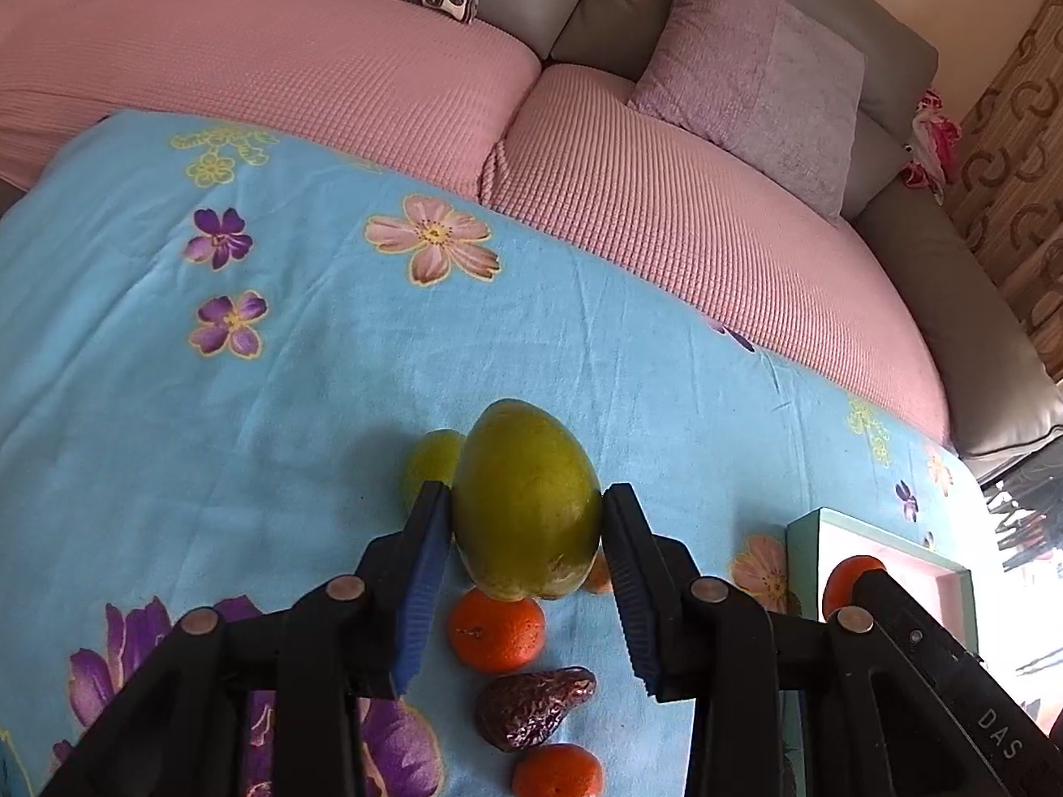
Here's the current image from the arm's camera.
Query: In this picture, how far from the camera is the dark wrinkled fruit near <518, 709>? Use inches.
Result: I'd estimate 6.1 in.
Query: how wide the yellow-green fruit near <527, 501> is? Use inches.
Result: That'd be about 1.4 in.
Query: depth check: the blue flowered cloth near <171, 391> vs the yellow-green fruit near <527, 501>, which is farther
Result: That's the blue flowered cloth.
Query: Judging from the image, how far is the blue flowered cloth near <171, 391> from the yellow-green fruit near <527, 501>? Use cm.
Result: Approximately 18.4 cm.
